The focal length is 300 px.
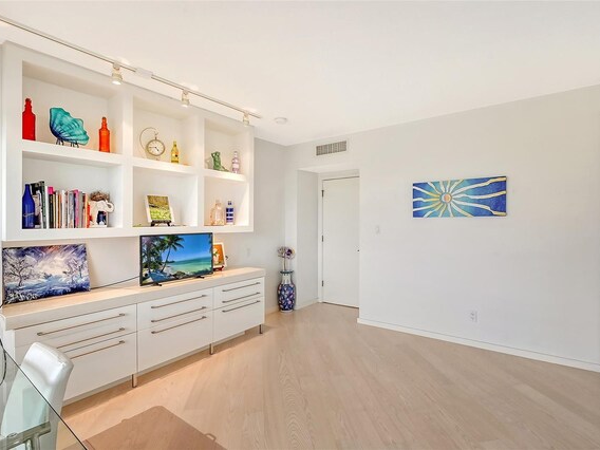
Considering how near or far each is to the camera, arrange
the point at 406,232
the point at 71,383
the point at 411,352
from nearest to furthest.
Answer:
the point at 71,383, the point at 411,352, the point at 406,232

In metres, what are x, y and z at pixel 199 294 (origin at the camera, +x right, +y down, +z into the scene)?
(-1.00, 0.69, 3.06)

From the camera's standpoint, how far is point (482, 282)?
126 inches

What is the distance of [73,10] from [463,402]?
3.68 metres

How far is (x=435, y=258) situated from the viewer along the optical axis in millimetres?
3510

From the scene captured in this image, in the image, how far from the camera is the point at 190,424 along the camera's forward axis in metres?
2.10

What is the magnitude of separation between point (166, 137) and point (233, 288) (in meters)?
1.82

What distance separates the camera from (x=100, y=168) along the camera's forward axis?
112 inches

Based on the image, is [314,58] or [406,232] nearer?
[314,58]

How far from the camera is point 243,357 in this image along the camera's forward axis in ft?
10.2

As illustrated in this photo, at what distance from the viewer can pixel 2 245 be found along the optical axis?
2.30m

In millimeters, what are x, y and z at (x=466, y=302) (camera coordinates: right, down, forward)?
(1858, 865, 3299)

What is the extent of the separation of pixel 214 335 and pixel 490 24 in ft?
11.3

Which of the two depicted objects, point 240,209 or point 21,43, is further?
point 240,209

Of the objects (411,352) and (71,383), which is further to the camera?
(411,352)

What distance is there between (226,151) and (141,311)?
225 centimetres

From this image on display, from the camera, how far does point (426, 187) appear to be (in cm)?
358

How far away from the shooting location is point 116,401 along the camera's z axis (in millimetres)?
2381

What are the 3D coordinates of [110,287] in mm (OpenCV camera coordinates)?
(-1713, 570, 2816)

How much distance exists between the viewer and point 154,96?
2.95m

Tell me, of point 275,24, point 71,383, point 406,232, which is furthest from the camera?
point 406,232

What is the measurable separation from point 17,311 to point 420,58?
3368mm

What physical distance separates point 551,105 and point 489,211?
45.0 inches
